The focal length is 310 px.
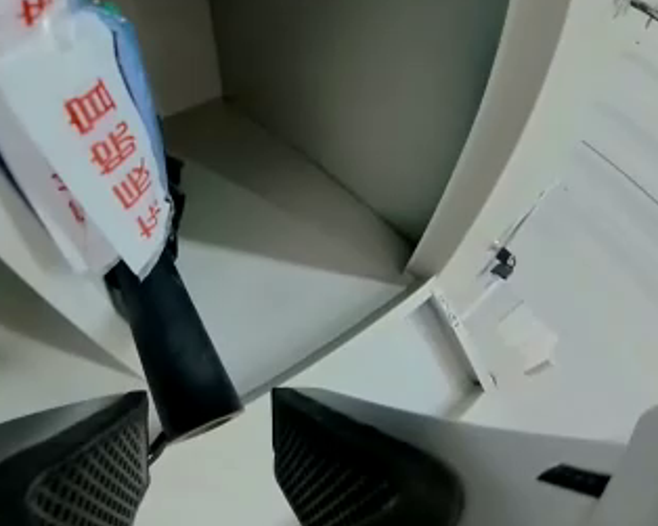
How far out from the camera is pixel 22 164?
4.8cm

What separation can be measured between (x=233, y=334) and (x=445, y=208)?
0.17 m

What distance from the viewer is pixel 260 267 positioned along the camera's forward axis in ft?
0.87

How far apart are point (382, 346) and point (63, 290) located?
212 millimetres

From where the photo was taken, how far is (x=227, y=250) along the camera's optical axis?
271 mm

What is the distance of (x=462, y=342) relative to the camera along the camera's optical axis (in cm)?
25.2

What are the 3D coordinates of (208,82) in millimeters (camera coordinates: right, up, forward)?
(-159, 266, 395)

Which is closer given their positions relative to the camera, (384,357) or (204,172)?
(384,357)

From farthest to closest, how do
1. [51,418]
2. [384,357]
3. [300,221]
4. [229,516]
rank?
[300,221]
[384,357]
[229,516]
[51,418]

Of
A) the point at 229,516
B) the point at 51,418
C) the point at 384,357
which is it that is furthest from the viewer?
the point at 384,357

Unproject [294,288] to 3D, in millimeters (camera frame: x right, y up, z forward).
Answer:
(-27, -20, 258)

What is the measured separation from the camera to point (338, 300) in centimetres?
25.8

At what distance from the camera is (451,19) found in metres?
0.14

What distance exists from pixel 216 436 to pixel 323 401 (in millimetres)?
142

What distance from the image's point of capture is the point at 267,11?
24.8 cm

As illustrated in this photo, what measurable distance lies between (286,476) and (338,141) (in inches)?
10.40

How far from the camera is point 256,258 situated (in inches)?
10.63

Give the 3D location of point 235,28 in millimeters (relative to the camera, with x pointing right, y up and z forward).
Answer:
(-89, 275, 304)

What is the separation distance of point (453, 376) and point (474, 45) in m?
0.22

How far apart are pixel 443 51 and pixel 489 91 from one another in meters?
0.03

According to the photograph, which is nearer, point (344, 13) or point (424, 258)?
point (344, 13)

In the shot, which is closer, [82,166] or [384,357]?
[82,166]

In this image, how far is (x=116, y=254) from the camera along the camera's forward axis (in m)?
0.08
